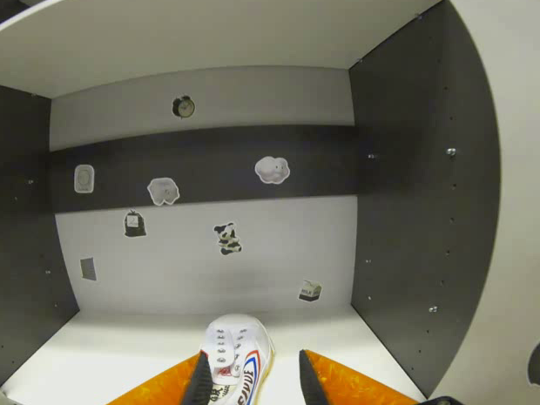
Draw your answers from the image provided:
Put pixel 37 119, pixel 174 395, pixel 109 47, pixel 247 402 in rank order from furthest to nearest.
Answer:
pixel 37 119 → pixel 109 47 → pixel 247 402 → pixel 174 395

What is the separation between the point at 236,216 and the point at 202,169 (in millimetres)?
94

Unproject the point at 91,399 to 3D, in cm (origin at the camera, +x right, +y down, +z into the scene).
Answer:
(-20.3, 25.5, 19.1)

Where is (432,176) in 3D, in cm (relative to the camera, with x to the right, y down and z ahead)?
(15.6, -3.1, 23.4)

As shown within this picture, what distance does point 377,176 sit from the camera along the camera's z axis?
0.353 metres

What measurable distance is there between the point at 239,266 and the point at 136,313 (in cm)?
21.5

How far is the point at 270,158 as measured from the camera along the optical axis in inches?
15.90

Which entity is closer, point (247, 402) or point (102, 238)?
point (247, 402)

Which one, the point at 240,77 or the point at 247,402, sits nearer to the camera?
the point at 247,402

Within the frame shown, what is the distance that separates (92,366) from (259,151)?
0.425 metres

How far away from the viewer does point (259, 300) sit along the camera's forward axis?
0.433 meters

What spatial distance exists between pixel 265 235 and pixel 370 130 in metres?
0.235

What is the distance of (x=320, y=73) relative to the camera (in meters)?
0.394

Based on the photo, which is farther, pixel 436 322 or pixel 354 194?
pixel 354 194

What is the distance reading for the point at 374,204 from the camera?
0.366 meters

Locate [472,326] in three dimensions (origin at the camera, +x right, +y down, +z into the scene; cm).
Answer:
(17.1, 10.9, 16.2)

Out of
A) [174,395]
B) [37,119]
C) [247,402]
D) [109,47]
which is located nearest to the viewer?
[174,395]

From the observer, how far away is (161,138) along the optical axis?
0.382 m

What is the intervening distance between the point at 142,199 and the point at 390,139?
1.177 ft

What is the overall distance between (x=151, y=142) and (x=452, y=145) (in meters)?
0.383

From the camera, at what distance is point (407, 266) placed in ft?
0.920

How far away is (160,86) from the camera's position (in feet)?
1.219

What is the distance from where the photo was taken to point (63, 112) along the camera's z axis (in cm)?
35.2
